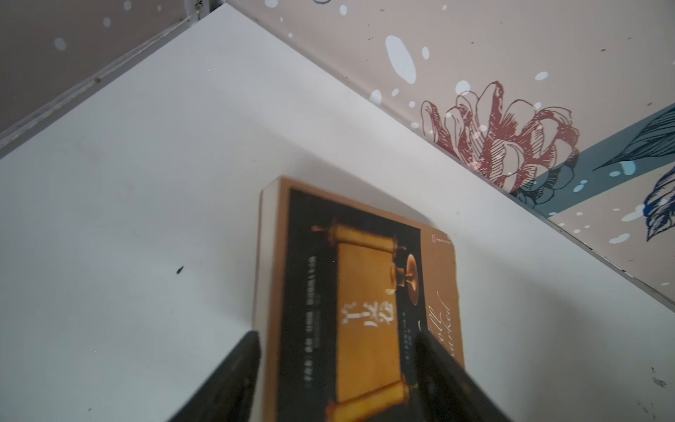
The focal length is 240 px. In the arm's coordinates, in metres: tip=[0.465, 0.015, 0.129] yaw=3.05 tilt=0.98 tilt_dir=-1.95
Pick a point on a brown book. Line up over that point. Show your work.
Brown book: pixel (334, 306)
Going straight down, the gripper lands at: (315, 338)
Gap right in the picture ≈ 0.013 m
Gap up in the picture ≈ 0.014 m
Picture right, in the arm's axes = (cos(yaw), sin(yaw)) = (cos(3.05), sin(3.05)) = (-0.996, 0.091)
Picture up, in the arm's axes = (-sin(yaw), cos(yaw)) = (-0.091, -0.996)
Move = gap right × picture right + gap up × picture up = 0.013 × (-0.996, 0.091) + 0.014 × (-0.091, -0.996) = (-0.014, -0.013) m
New position = tip + move = (0.465, 0.015) + (-0.014, -0.013) = (0.451, 0.002) m
Distance to move = √((-0.014)² + (-0.013)²) = 0.019 m
Already lined up (within 0.02 m)? 0.019 < 0.02, so yes
